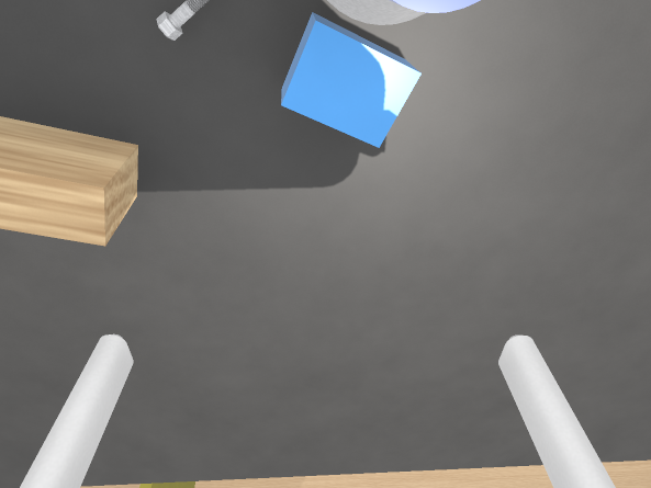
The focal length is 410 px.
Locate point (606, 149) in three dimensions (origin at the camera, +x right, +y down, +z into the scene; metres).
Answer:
(0.156, -0.053, 0.237)

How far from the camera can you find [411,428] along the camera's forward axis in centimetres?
38.6

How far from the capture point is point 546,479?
207.3 cm

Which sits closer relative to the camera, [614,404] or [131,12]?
[131,12]

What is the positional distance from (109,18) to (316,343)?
23.8 centimetres

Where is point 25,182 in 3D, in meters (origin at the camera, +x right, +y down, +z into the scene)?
(-0.127, -0.026, 0.170)

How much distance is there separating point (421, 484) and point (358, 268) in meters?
2.129

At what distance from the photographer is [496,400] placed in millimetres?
370

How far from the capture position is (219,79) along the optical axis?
199mm

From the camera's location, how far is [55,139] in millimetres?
196

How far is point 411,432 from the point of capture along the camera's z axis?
39.0 cm

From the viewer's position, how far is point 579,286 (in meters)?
0.297

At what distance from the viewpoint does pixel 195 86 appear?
199 millimetres

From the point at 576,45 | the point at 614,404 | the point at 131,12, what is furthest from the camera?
the point at 614,404

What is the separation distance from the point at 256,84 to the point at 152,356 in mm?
218

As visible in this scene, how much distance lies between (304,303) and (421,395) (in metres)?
0.148
